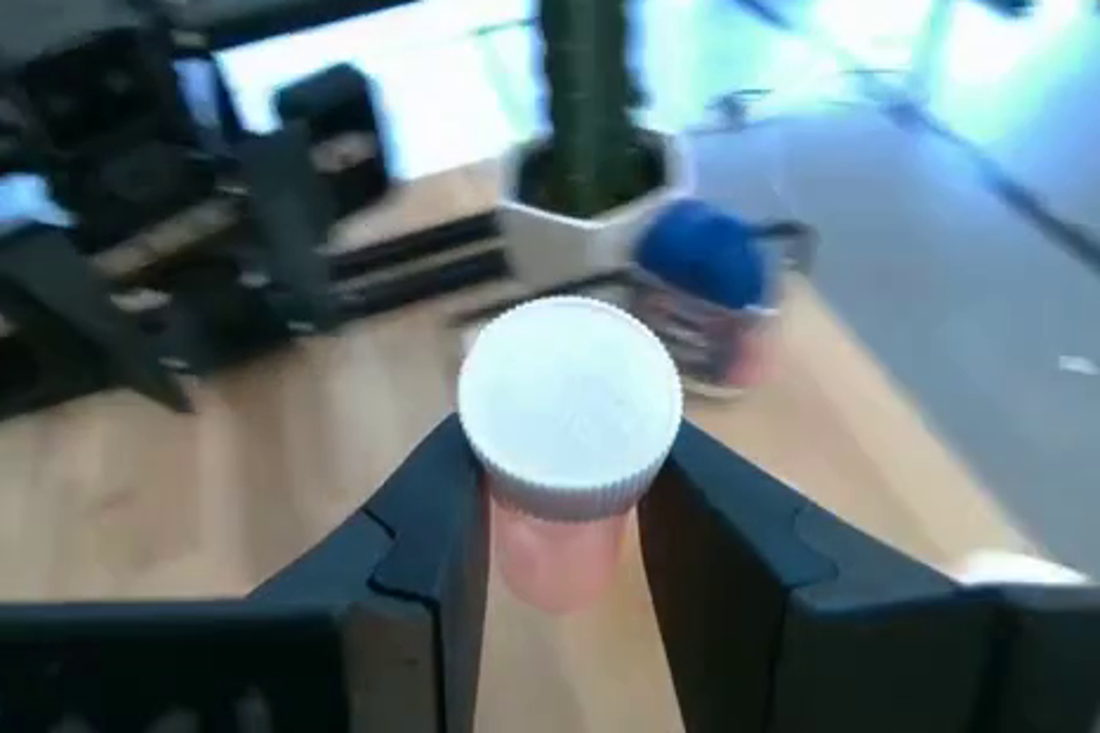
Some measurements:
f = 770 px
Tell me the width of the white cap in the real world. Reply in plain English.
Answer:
The breadth of the white cap is about 0.026m.
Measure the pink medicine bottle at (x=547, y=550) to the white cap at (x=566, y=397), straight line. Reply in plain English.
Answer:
The Euclidean distance from the pink medicine bottle to the white cap measures 0.032m.
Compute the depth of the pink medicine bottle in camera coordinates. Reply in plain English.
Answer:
Along the camera's viewing axis, the pink medicine bottle is 0.111m out.
